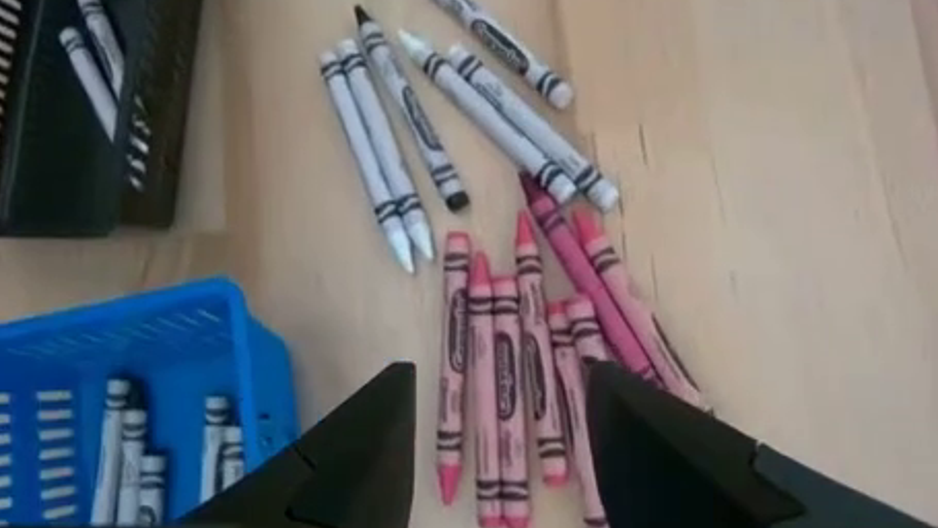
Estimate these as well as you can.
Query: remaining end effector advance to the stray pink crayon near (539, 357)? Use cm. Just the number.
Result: 10.0
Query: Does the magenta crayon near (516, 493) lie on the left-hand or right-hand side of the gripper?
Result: right
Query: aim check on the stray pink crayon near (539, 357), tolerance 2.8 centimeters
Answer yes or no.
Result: no
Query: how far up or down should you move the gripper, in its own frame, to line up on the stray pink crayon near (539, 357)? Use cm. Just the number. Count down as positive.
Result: 4.8
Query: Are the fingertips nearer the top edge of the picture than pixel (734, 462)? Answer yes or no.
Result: yes
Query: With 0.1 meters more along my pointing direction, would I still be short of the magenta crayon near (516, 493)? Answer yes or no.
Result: no
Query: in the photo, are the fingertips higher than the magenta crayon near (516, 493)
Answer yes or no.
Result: yes
